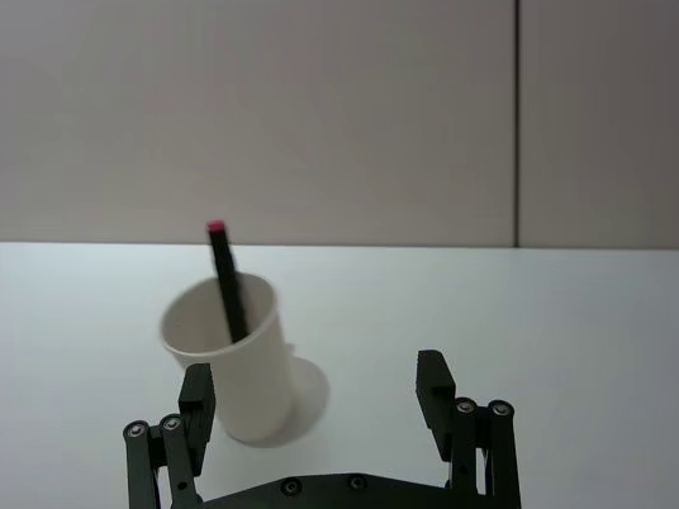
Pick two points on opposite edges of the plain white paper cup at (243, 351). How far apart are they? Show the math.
True size ≈ 12.1 cm
Edge pixels: (195, 285), (288, 412)
Apparent size = sqrt((288 - 195)^2 + (412 - 285)^2) = 157 px
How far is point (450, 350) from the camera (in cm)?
41.5
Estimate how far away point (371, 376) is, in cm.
40.6
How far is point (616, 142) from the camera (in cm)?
43.4
